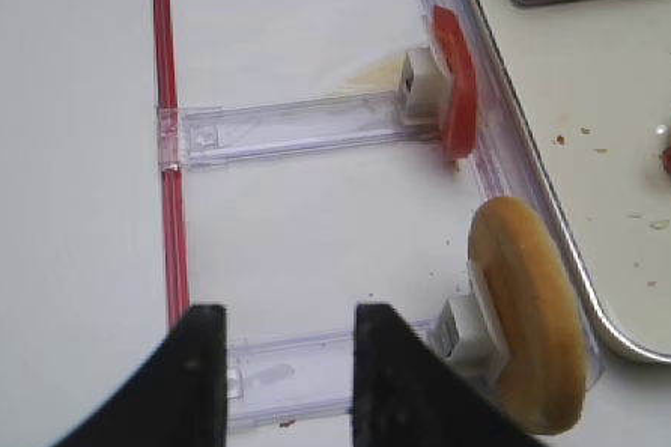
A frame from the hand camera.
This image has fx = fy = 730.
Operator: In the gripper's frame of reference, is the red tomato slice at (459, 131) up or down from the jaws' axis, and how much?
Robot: Down: 36 mm
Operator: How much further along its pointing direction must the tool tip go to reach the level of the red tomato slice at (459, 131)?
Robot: 240 mm
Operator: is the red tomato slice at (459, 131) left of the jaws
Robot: No
